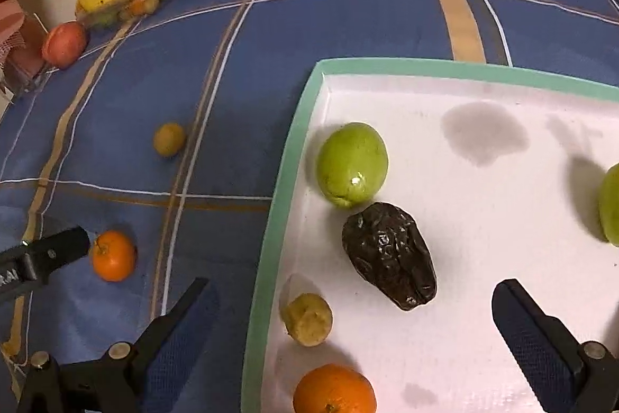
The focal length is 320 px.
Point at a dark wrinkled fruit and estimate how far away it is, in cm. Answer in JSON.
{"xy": [386, 249], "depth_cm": 14.7}
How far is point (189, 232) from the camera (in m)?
0.20
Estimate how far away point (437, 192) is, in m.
0.19
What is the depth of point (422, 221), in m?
0.18
